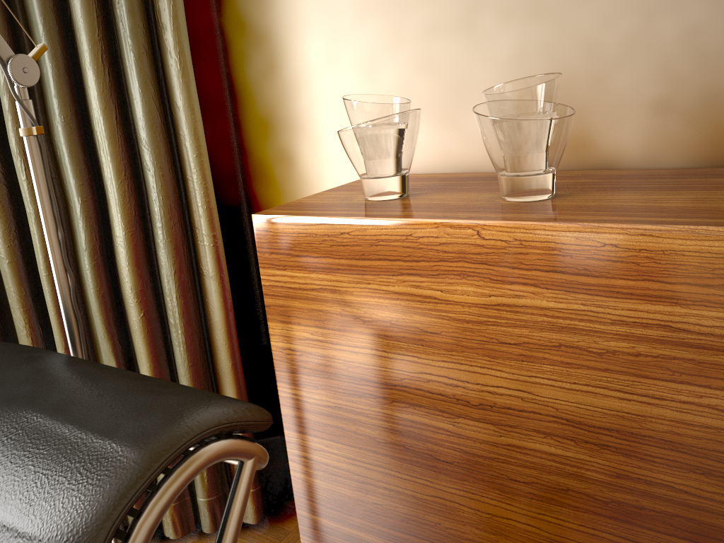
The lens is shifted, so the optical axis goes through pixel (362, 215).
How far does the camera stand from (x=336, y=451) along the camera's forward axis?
1.15 meters

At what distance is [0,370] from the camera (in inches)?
31.4

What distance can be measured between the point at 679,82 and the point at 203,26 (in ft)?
3.80

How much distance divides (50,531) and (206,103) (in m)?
1.30

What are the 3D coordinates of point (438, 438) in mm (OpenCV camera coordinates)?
(123, 362, 1012)

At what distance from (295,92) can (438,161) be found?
16.8 inches

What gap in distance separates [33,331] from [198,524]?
2.22 ft

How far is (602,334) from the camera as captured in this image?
822mm

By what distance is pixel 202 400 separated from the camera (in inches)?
26.7

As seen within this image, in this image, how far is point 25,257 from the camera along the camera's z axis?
59.9 inches

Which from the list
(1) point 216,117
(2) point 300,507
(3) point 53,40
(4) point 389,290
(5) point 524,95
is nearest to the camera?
(5) point 524,95

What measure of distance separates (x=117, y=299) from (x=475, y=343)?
1.01 metres

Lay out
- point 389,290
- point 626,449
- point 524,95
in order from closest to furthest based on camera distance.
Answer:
point 626,449 < point 524,95 < point 389,290

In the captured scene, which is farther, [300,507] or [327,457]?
[300,507]

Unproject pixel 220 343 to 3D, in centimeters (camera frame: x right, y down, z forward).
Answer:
(-35, 32, 156)

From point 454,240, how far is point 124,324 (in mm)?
1028

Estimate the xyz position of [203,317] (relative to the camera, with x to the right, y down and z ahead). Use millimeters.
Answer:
(-409, 266, 1618)

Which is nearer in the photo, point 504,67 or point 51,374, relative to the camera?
point 51,374

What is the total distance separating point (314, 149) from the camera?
1581 mm

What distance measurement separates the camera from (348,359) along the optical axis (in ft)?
3.55

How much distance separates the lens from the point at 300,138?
1597mm

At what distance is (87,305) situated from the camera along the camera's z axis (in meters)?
1.55

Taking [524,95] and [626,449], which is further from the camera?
[524,95]
